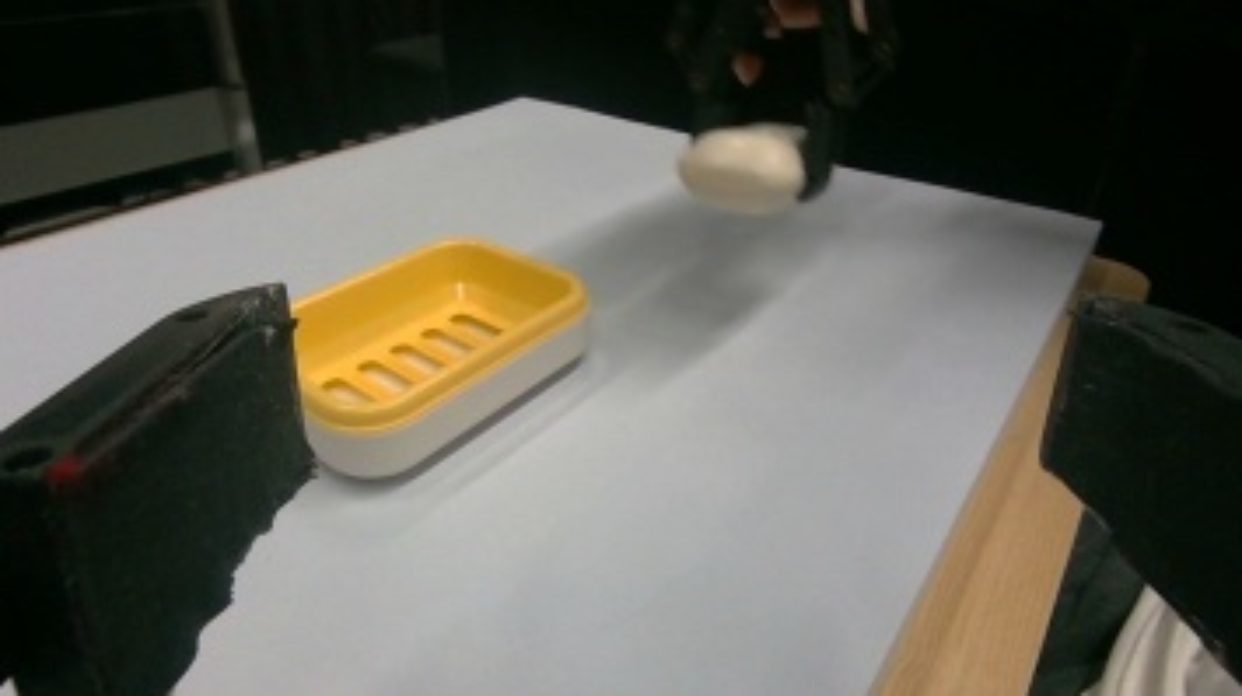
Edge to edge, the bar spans 1.3 in.
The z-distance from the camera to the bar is 11.7 in.
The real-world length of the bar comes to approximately 1.9 in.
